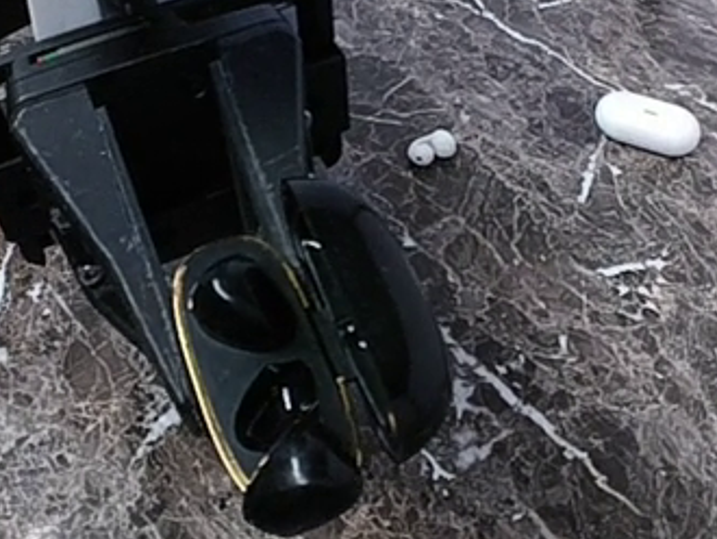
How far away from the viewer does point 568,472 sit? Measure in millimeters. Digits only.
276
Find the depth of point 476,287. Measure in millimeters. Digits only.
349
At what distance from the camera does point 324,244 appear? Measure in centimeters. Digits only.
12.8
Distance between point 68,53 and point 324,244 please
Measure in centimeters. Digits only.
8.8
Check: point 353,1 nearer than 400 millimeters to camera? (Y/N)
N
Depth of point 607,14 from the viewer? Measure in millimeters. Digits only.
574
